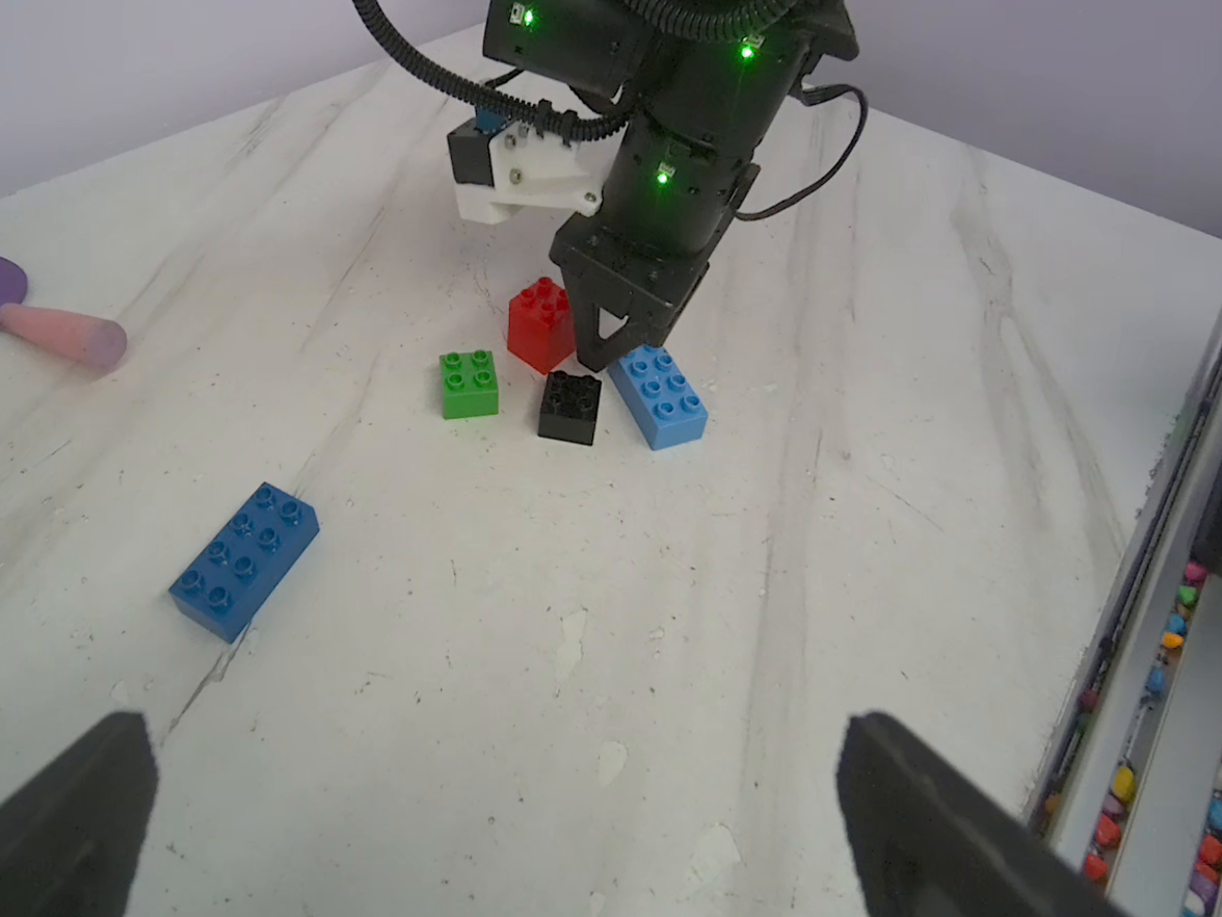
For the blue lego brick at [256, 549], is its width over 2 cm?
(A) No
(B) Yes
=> (B) Yes
